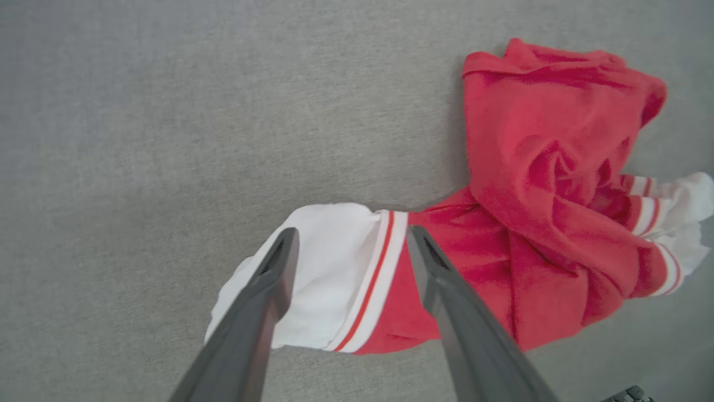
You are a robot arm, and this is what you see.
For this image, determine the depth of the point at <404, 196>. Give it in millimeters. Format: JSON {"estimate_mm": 198}
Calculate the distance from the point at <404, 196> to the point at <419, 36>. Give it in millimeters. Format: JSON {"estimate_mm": 131}
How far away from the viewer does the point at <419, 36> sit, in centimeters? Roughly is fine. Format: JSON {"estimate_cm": 22}
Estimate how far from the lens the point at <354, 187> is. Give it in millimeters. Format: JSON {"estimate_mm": 193}
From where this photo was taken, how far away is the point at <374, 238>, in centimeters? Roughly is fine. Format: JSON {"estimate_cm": 17}
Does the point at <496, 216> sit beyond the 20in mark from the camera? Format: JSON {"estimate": false}
